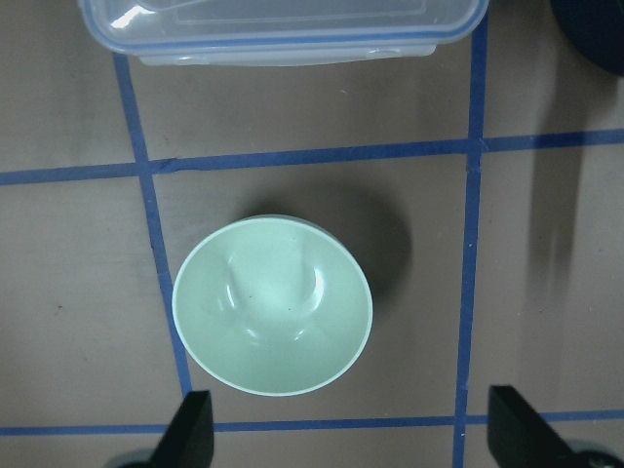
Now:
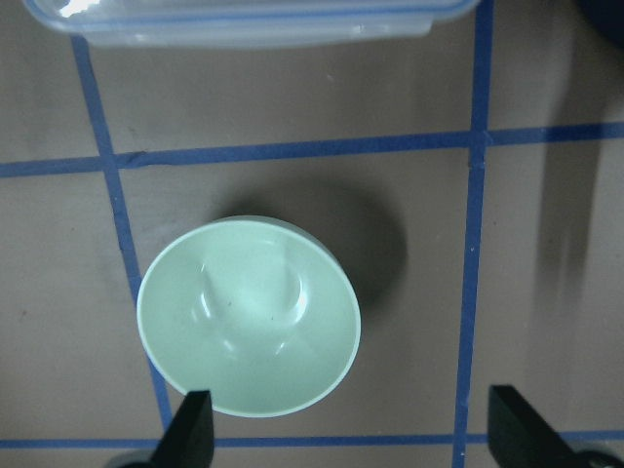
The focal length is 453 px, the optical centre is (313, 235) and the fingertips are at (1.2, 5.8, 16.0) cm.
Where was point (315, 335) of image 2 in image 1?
[329, 324]
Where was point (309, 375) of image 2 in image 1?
[324, 359]
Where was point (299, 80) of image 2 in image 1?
[317, 94]
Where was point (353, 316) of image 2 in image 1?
[366, 306]
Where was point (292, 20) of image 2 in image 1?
[317, 43]
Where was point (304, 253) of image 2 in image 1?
[320, 249]
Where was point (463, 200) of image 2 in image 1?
[462, 200]
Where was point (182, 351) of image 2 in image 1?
[210, 338]
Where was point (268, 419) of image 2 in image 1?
[286, 398]
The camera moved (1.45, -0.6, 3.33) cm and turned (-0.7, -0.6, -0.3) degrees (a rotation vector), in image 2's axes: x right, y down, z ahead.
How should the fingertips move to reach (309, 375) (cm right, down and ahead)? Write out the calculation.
Same point in image 1: (324, 359)
Lens distortion: small
Without the rotation = (324, 359) rotated by (0.7, 0.6, 0.3) degrees = (328, 353)
Shift in y = 353 - 375 = -22 px
Pixels from centre = 353 - 235 = 118 px
Depth = (focal length * move down - pixels from centre * move ahead) / shift = (453 * (-0.6) - 118 * 3.33) / (-22) = (-271.8 - 392.94) / (-22) = -664.74 / (-22) = 30.2 cm
Right of the camera = (x - centre x) * depth / focal length = (309 - 313) * 30.2 / 453 = -0.3 cm
Down from the camera = (y - centre y) * depth / focal length = (375 - 235) * 30.2 / 453 = 9.3 cm
From the fingertips = (right, down, depth) - fingertips = (-0.3, 9.3, 30.2) - (1.2, 5.8, 16.0) = (-1.5, 3.5, 14.2) cm
Would closing now pinch that exact spot? no
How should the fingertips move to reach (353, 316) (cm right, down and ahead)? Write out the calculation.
Same point in image 1: (366, 306)
Lens distortion: small
Without the rotation = (366, 306) rotated by (0.7, 0.6, 0.3) degrees = (370, 301)
Shift in x = 370 - 353 = 17 px
Pixels from centre = 370 - 313 = 57 px
Depth = (focal length * move right - pixels from centre * move ahead) / shift = (453 * 1.45 - 57 * 3.33) / 17 = (656.85 - 189.81) / 17 = 467.04 / 17 = 27.5 cm
Right of the camera = (x - centre x) * depth / focal length = (353 - 313) * 27.5 / 453 = 2.4 cm
Down from the camera = (y - centre y) * depth / focal length = (316 - 235) * 27.5 / 453 = 4.9 cm
From the fingertips = (right, down, depth) - fingertips = (2.4, 4.9, 27.5) - (1.2, 5.8, 16.0) = (1.2, -0.9, 11.5) cm
Would closing now pinch that exact spot? no
